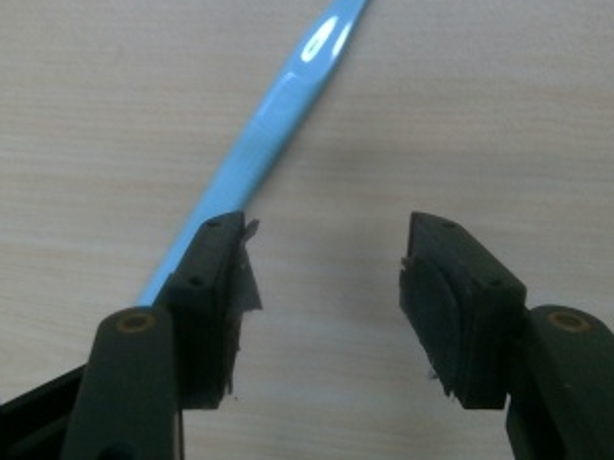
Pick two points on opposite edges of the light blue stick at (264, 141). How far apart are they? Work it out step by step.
Actual span ≈ 1.2 cm
Edge pixels: (246, 129), (280, 151)
Apparent span = √((280 − 246)² + (151 − 129)²) = 40 px
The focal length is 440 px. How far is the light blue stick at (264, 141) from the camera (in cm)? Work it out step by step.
Depth = focal length × actual span ÷ apparent span = 440 × 1.2 ÷ 40 = 13.2 cm
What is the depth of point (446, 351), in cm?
7.2
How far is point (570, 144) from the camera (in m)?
0.12
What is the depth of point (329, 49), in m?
0.12
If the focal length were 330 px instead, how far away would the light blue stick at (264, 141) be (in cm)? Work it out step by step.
Depth = focal length × actual span ÷ apparent span = 330 × 1.2 ÷ 40 = 9.9 cm
